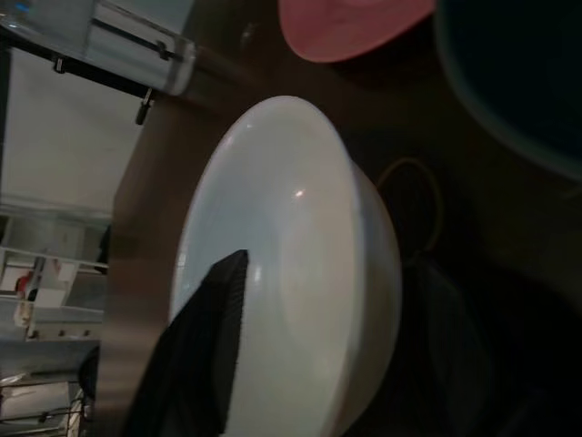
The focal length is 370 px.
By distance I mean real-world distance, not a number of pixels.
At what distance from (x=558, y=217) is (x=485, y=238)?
21mm

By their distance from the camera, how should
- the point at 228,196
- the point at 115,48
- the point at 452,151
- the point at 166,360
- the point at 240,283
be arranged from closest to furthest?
the point at 166,360
the point at 240,283
the point at 452,151
the point at 228,196
the point at 115,48

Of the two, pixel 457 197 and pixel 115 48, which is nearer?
pixel 457 197

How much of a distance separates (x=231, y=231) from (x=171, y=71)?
14.61 inches

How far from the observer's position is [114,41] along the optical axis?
0.454 meters

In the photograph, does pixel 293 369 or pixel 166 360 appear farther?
pixel 293 369

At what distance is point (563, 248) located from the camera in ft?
0.333

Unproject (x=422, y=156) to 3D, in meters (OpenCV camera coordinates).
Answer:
(0.052, -0.024, 0.146)

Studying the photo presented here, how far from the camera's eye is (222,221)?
0.207 metres

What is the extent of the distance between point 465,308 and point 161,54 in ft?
1.651

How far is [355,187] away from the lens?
100 mm

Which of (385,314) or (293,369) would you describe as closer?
(385,314)

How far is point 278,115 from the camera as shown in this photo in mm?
155

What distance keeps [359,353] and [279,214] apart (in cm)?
10.6

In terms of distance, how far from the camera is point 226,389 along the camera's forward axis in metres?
0.081

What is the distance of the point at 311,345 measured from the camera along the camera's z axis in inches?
6.60

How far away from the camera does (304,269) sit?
0.183m

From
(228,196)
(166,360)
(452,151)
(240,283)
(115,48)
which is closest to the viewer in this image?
(166,360)

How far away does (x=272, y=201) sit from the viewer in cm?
19.5

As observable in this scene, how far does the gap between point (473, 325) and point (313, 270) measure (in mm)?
104

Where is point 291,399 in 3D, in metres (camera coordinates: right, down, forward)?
(0.000, 0.078, 0.159)

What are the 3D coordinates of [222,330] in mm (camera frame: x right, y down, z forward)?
(-14, 24, 77)

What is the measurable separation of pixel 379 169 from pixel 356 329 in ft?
0.300
